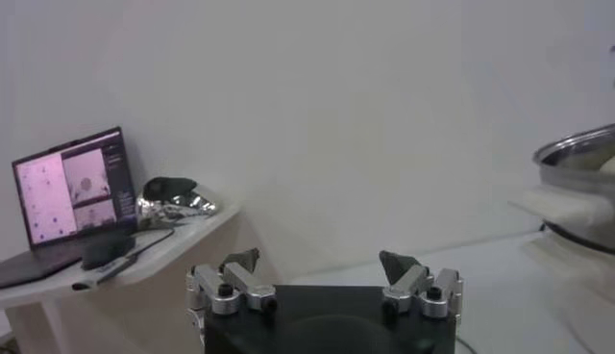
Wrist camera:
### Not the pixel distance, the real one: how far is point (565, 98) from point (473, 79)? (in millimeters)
About 170mm.

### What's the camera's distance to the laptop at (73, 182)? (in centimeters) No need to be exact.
The depth is 82cm.

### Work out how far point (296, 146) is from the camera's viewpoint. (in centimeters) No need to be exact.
Maybe 72cm.

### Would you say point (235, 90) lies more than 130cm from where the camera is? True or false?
False

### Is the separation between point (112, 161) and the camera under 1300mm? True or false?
True

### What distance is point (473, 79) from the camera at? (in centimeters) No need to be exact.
62cm, roughly.

